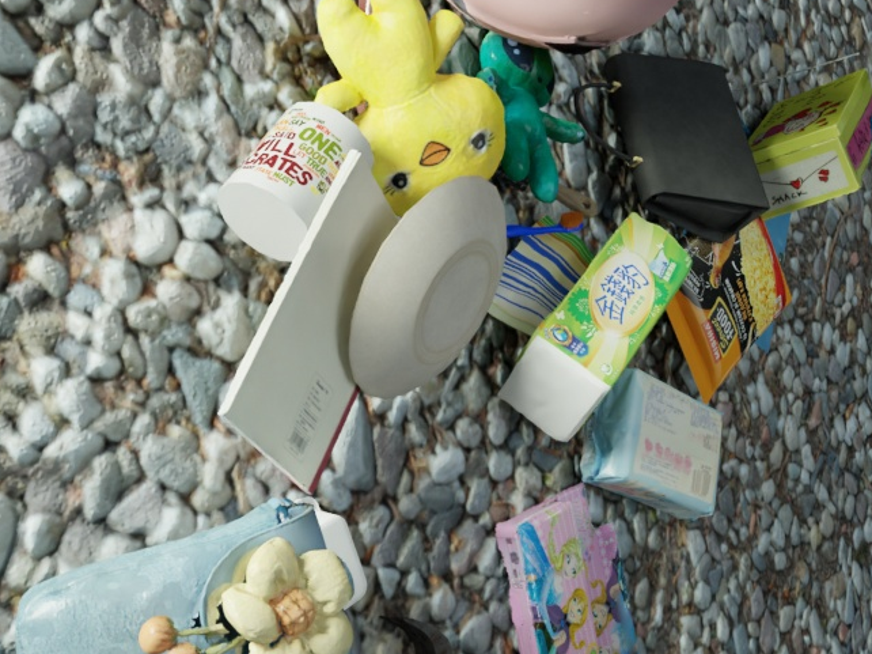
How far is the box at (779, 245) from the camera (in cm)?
139.4
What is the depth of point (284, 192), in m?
0.86
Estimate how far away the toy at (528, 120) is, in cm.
107.0
